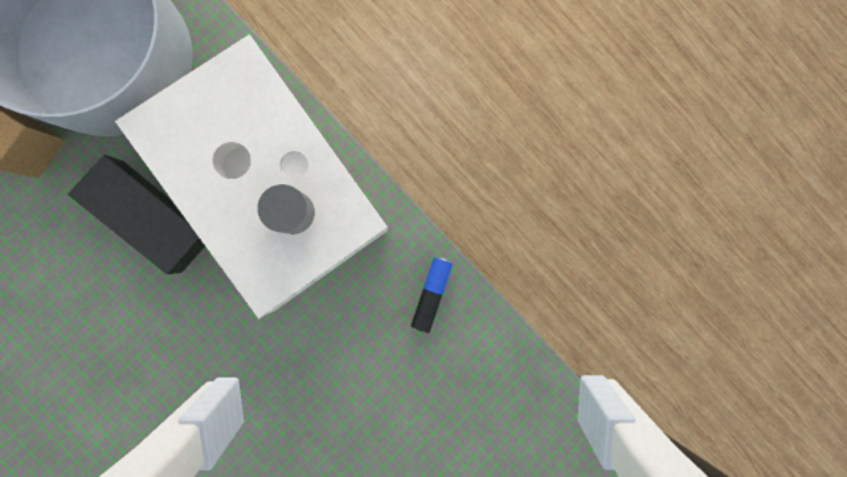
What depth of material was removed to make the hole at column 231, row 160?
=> 20mm
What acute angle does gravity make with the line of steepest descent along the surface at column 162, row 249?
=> 90 deg
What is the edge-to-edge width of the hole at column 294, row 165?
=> 22mm
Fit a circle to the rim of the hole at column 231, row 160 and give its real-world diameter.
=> 29mm
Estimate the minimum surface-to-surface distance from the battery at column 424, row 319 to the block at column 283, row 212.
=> 47mm
